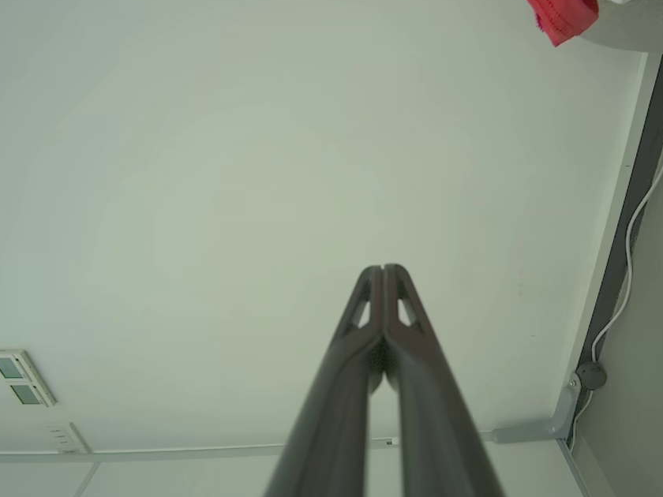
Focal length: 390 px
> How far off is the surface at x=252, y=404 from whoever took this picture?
88.2 cm
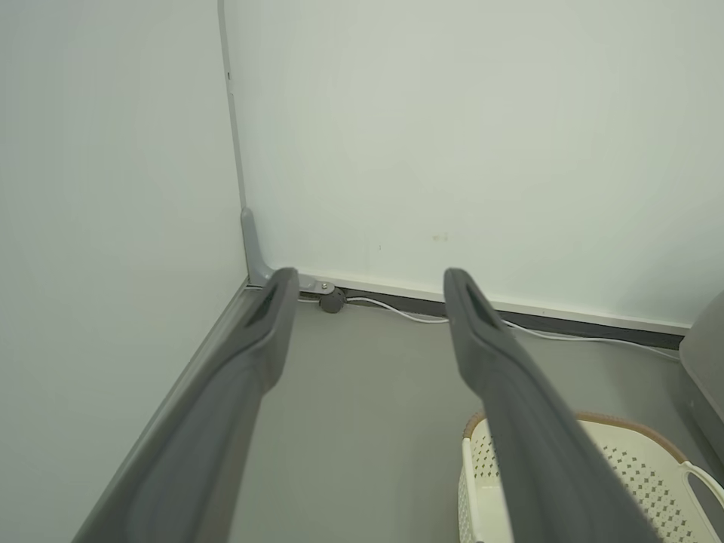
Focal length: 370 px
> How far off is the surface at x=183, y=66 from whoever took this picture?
46.4 cm
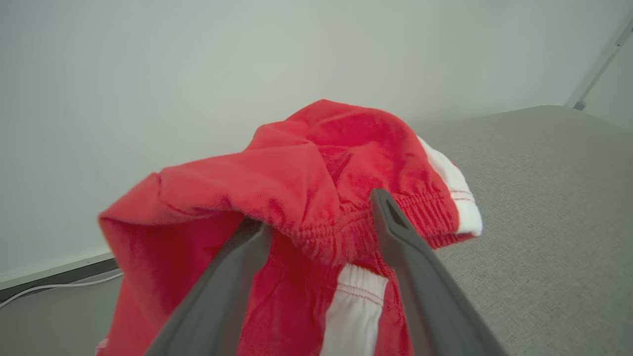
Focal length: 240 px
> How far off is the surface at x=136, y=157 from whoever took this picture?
43.0 cm
